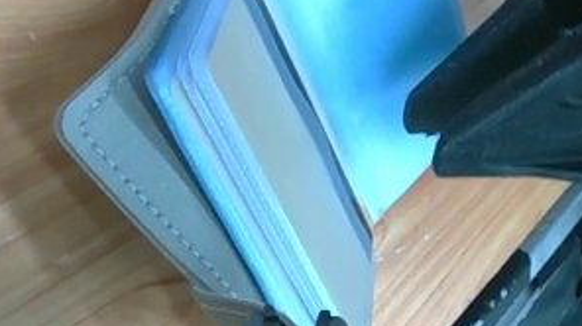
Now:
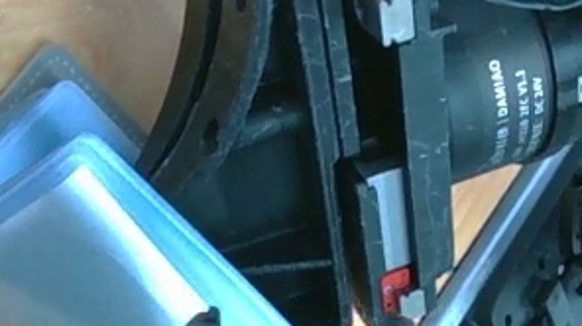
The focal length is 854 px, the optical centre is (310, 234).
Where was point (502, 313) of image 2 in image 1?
out of view
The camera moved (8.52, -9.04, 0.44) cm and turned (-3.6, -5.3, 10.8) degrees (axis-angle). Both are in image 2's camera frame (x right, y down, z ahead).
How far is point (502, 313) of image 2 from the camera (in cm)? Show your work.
Match in image 1: out of view, so can't triangulate
Depth by eye ≈ 38.9 cm
